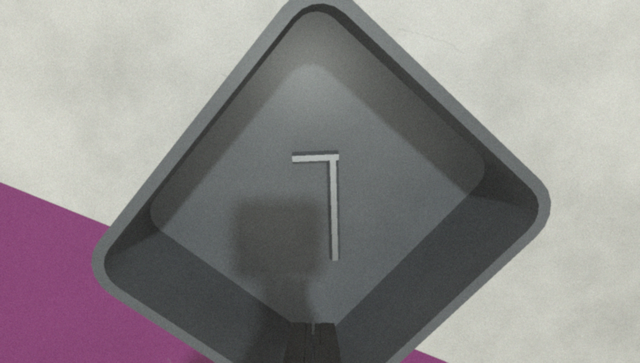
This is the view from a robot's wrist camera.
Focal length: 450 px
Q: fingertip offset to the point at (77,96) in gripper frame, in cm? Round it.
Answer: 12 cm to the left, then 6 cm up, then 12 cm forward
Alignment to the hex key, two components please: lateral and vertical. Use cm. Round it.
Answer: 1 cm to the right, then 1 cm up
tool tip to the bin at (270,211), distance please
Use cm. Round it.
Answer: ~13 cm
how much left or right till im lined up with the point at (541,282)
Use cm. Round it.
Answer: 14 cm to the right
